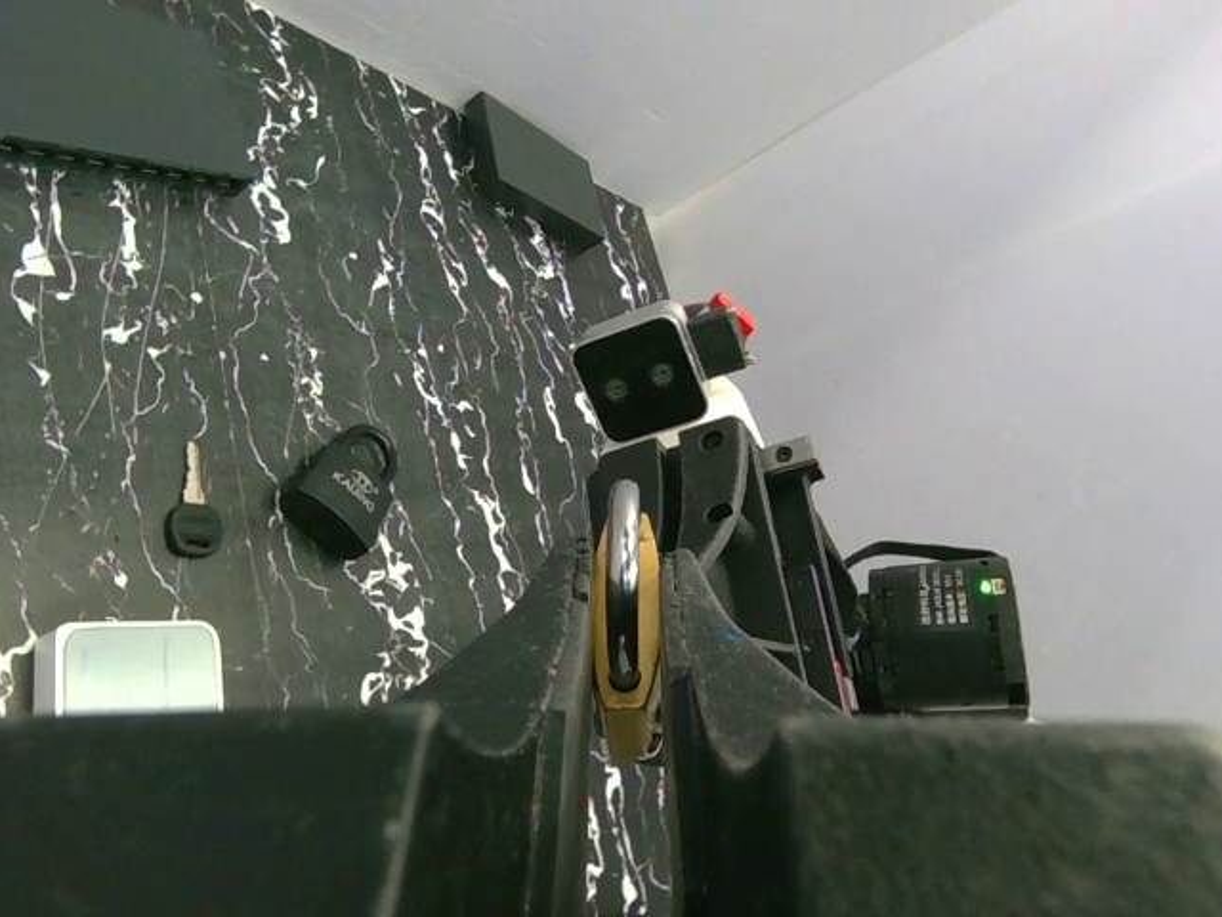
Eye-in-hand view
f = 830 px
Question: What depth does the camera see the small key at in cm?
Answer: Estimated at 42.0 cm.

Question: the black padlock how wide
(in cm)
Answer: 5.1 cm

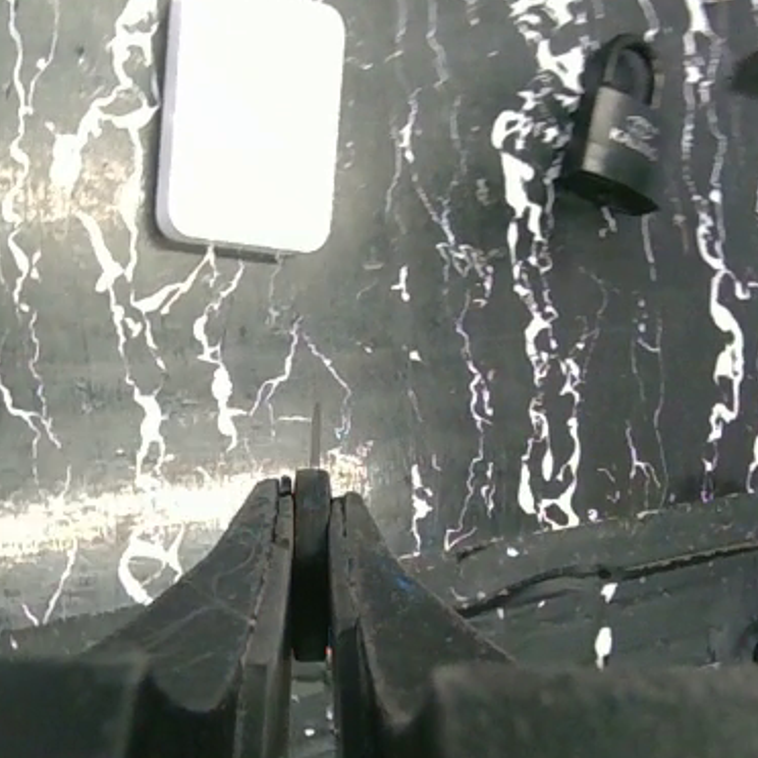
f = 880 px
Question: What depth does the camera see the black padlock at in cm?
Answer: Estimated at 43.3 cm.

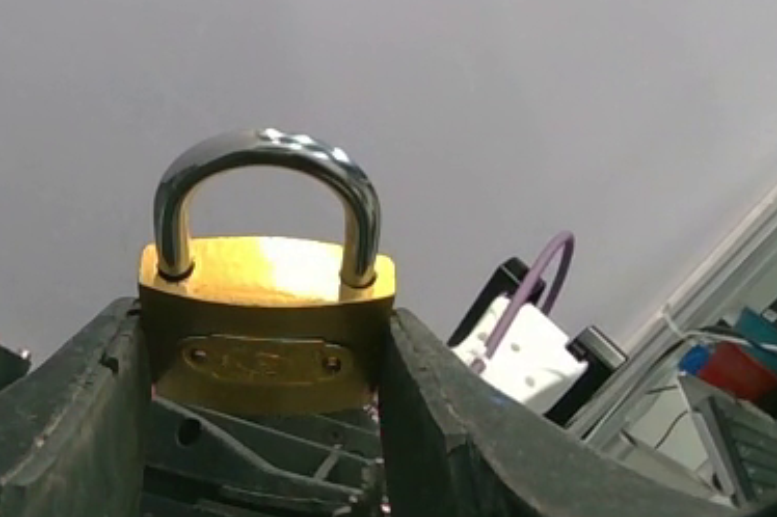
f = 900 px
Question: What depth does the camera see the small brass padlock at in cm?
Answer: Estimated at 12.9 cm.

